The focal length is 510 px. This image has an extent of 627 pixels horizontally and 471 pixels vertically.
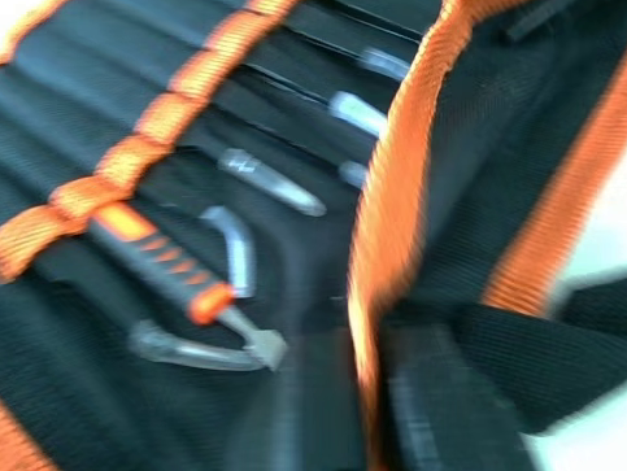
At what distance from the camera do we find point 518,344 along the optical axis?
0.297 feet

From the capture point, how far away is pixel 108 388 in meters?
0.102

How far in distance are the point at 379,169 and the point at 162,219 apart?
2.05 inches

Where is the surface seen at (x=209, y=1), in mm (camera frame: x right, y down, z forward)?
(-31, -69, 153)

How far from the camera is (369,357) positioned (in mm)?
76

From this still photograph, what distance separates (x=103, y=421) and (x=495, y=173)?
0.335 ft

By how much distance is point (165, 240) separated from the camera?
4.53 inches

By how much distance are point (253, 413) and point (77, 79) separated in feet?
0.377

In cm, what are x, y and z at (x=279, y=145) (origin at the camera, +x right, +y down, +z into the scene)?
(-0.9, -2.3, 13.3)

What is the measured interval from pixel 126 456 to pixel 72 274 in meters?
0.042

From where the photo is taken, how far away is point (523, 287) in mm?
105

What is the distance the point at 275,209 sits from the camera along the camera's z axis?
4.78 inches

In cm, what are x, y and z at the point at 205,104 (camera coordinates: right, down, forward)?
(-2.9, -3.5, 13.7)

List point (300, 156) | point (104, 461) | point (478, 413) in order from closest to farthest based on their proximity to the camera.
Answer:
point (478, 413) < point (104, 461) < point (300, 156)

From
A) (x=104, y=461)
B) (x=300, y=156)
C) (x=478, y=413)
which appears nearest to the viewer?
(x=478, y=413)

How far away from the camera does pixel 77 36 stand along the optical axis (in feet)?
0.486

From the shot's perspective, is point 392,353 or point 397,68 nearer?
point 392,353

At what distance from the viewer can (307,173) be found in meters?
0.126

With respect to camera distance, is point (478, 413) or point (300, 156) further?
point (300, 156)

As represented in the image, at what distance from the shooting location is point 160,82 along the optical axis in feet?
0.456

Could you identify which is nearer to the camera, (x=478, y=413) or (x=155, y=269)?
(x=478, y=413)

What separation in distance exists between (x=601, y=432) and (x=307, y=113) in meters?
0.098
